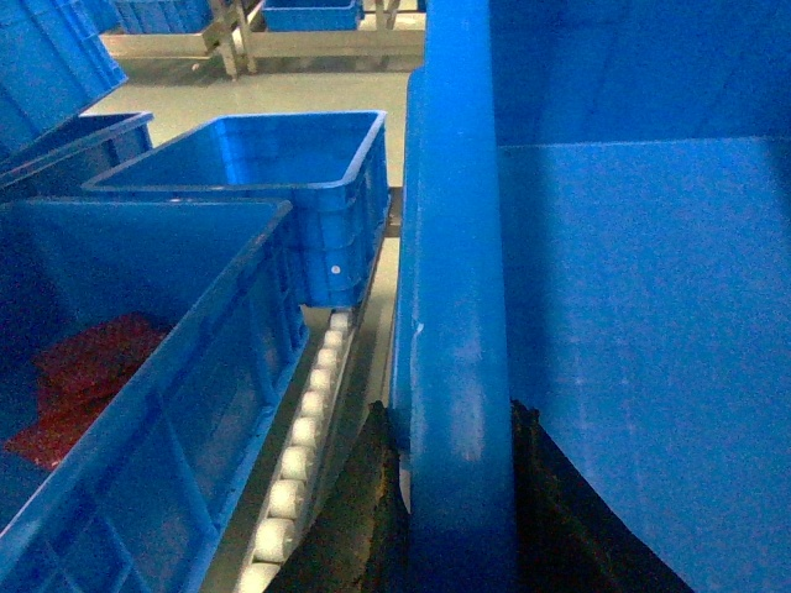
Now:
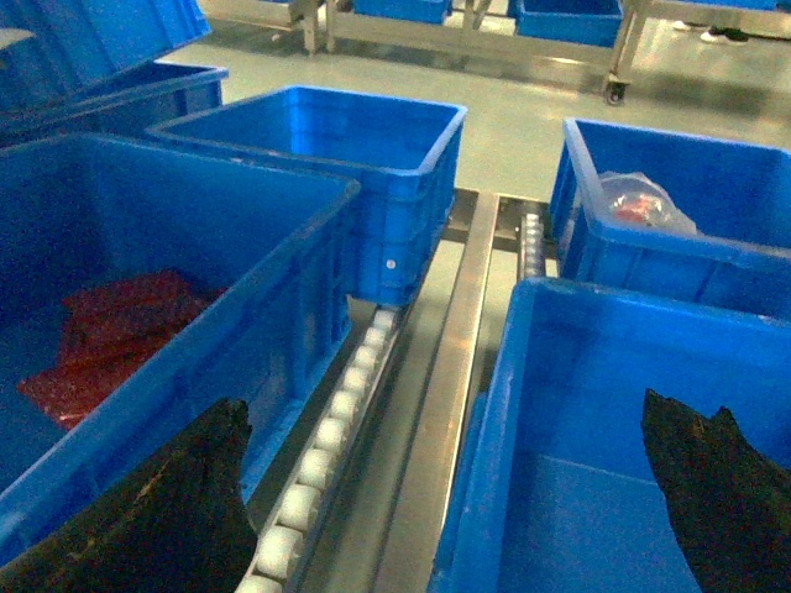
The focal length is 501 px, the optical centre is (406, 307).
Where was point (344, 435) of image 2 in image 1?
[317, 430]
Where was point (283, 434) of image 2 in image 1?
[261, 439]
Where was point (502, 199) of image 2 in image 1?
hidden
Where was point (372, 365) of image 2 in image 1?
[334, 364]
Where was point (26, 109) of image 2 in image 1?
out of view
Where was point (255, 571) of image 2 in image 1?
[254, 560]
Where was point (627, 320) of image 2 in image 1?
hidden
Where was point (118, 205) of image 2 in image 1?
[68, 262]
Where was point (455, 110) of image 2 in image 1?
[375, 115]
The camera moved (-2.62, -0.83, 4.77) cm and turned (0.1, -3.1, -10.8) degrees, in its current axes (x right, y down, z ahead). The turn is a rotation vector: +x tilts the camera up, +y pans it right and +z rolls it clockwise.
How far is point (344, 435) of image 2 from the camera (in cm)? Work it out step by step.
Match in image 1: (317, 430)
Lens distortion: small
Corrected for the turn = (317, 430) rotated by (-0.1, 3.1, 10.8) degrees = (323, 414)
Disparity in x = 323 - 344 = -21 px
Pixels from centre = 323 - 406 = -83 px
Depth = (focal length * move right - pixels from centre * move ahead) / disparity = (501 * (-2.62) - (-83) * 4.77) / (-21) = (-1312.62 - (-395.91)) / (-21) = -916.71 / (-21) = 43.7 cm
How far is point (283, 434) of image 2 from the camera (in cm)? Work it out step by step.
Match in image 1: (261, 439)
Lens distortion: small
Corrected for the turn = (261, 439) rotated by (-0.1, 3.1, 10.8) degrees = (268, 411)
Disparity in y = 411 - 434 = -23 px
Pixels from centre = 411 - 307 = 104 px
Depth = (focal length * move down - pixels from centre * move ahead) / disparity = (501 * (-0.83) - 104 * 4.77) / (-23) = (-415.83 - 496.08) / (-23) = -911.91 / (-23) = 39.6 cm
